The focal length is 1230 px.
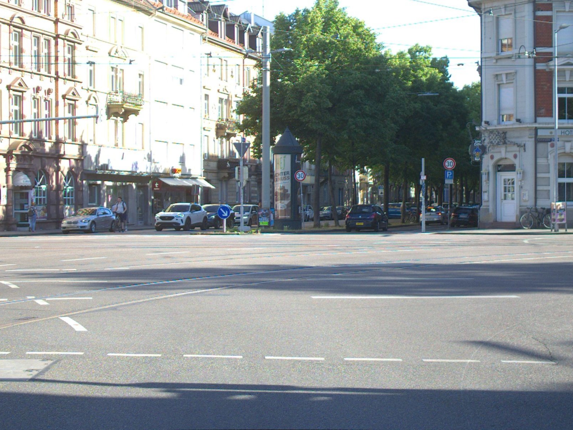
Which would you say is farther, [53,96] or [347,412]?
[53,96]

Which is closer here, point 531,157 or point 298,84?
point 531,157

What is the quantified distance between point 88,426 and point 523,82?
5297 cm

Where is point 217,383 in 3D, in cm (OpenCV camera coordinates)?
(-53, 128, 940)

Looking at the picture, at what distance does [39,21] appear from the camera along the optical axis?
69.8 meters

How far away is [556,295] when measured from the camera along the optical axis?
58.3 ft

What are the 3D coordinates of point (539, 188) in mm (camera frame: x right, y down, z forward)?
(11854, -1234, 57775)

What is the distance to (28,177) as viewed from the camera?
6814 cm

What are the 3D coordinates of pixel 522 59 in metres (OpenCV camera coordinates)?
(11.21, -7.34, 58.45)

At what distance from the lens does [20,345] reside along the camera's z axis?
11417 millimetres

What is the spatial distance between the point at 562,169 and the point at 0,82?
1170 inches

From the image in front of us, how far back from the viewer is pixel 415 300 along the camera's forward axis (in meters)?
16.8

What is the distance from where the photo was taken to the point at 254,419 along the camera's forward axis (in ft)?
26.7

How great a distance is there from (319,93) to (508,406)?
5778 centimetres

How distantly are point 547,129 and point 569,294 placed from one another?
135 feet

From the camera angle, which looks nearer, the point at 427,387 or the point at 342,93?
the point at 427,387

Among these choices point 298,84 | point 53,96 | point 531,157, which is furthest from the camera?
point 53,96

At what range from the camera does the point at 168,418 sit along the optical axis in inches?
318

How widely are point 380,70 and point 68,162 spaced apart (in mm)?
19407

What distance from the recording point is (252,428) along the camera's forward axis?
7905 millimetres

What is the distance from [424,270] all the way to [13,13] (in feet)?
161

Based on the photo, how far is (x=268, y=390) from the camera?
9.16 meters

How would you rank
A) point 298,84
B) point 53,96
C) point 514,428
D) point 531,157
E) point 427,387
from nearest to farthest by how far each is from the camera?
point 514,428, point 427,387, point 531,157, point 298,84, point 53,96
